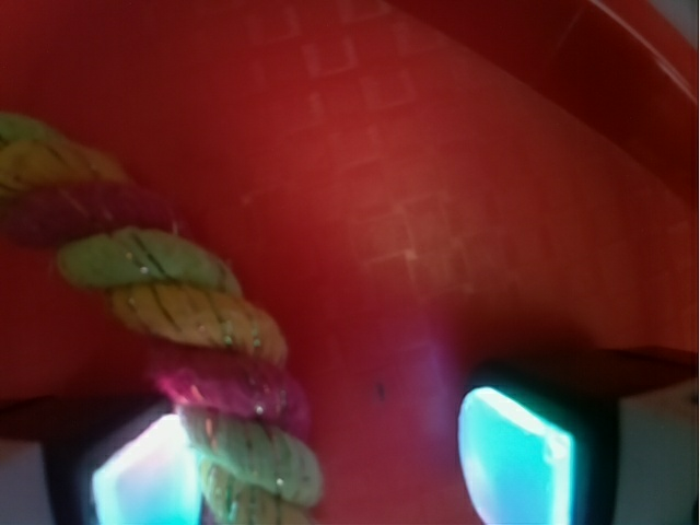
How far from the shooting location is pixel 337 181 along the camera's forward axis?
6.7 centimetres

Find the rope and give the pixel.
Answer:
(181,318)

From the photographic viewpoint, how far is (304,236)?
0.220ft
